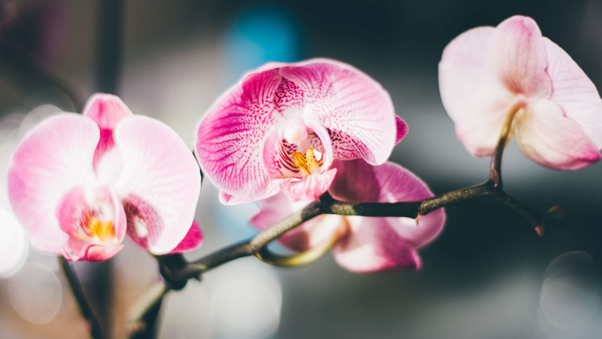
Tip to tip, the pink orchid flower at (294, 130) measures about 7.3 centimeters.
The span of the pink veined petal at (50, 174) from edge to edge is 3.5 centimeters.
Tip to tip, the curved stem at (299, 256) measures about 4.3 centimeters.
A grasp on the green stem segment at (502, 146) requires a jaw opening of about 0.4 centimeters.
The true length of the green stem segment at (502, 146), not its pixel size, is 3.0 centimeters.
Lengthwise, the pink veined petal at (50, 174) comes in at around 5.7 centimeters.
